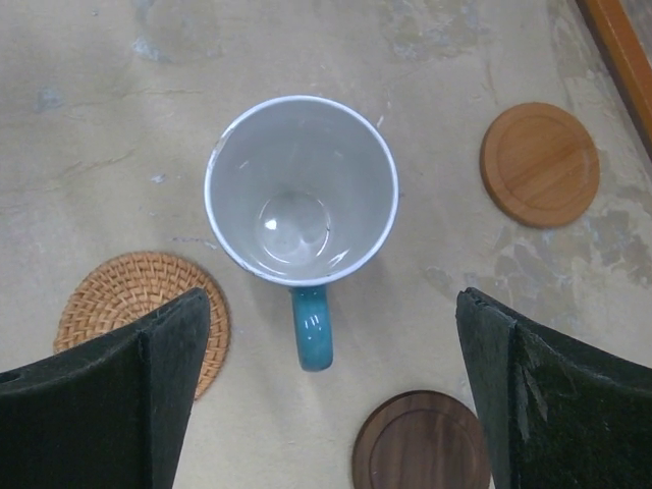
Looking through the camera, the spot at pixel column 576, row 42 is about three hundred thirty-one millimetres away.
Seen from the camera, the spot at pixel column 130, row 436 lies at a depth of ninety-three millimetres.
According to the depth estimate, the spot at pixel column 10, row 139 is two hundred seventy-five millimetres from the camera.
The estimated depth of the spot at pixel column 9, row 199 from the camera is two hundred seventy millimetres.
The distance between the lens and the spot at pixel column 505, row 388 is one hundred five millimetres.
